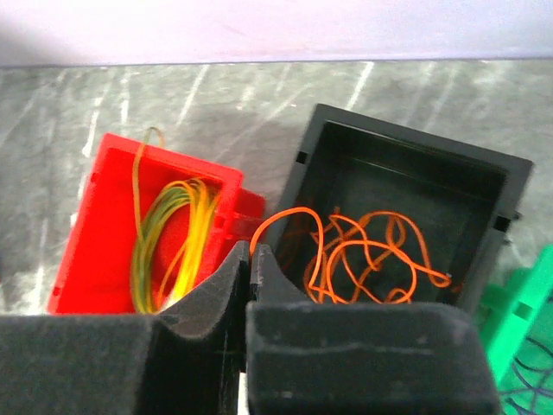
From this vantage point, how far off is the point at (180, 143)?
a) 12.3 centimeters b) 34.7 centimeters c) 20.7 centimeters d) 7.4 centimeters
b
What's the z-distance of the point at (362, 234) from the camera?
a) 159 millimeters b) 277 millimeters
b
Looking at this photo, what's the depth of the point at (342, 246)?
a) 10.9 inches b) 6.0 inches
a
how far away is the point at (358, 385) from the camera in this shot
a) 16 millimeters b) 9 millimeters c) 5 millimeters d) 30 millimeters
d
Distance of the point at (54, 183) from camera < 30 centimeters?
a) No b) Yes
a
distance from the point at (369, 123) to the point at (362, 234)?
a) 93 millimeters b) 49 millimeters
a
